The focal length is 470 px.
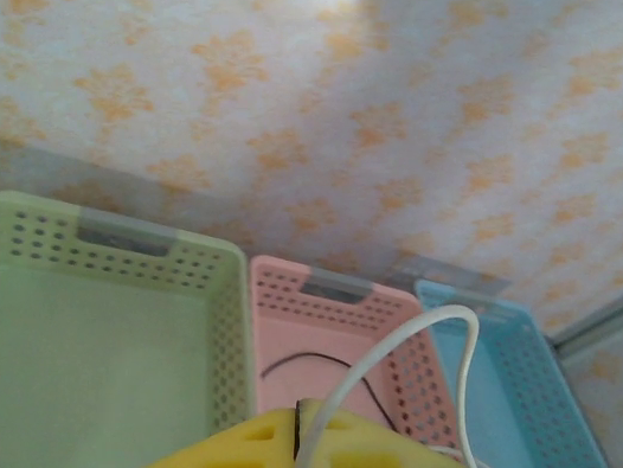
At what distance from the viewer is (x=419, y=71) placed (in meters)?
0.388

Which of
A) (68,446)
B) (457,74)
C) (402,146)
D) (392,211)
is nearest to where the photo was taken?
(68,446)

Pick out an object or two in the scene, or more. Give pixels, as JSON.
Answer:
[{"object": "white cable", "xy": [391, 339]}]

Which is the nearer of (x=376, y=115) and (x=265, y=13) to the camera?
(x=265, y=13)

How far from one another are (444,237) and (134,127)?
1.192ft

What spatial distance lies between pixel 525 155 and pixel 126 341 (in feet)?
1.392

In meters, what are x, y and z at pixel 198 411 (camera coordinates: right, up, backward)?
(-0.099, -0.155, -0.398)

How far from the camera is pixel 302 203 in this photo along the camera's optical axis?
0.483 metres

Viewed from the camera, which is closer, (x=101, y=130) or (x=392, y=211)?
(x=101, y=130)

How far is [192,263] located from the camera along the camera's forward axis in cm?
43.2

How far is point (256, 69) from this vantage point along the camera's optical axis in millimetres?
366

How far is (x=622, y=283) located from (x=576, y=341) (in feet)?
0.435

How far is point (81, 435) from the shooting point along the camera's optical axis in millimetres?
340

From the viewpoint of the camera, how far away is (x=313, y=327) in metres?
0.524

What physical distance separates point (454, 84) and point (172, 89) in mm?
233

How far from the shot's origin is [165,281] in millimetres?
443

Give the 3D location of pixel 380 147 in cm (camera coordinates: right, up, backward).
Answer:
(6.5, 8.1, -44.3)

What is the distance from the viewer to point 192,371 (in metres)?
0.418
